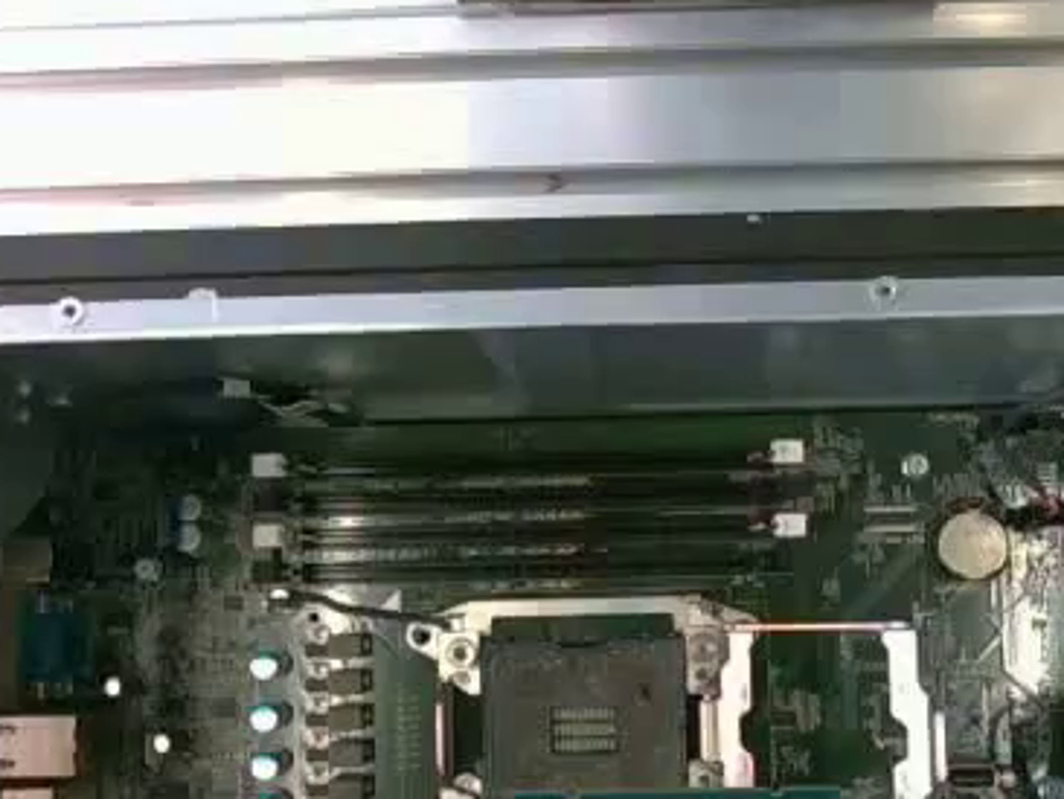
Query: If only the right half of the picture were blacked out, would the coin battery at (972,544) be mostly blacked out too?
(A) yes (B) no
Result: (A)
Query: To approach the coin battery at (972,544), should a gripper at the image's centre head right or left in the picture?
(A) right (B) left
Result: (A)
